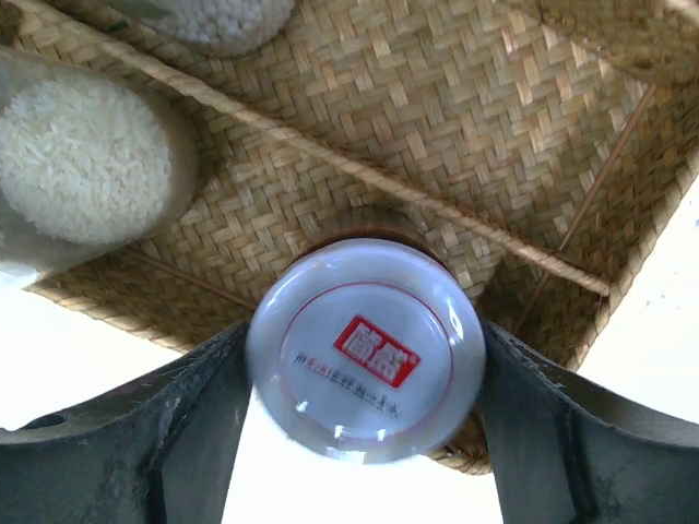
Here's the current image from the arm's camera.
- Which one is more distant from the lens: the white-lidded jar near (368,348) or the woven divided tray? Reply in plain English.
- As for the white-lidded jar near (368,348) and the woven divided tray, the farther away is the woven divided tray.
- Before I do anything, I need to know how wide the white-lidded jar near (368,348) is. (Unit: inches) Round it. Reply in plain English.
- In reality, the white-lidded jar near (368,348) is 2in wide.
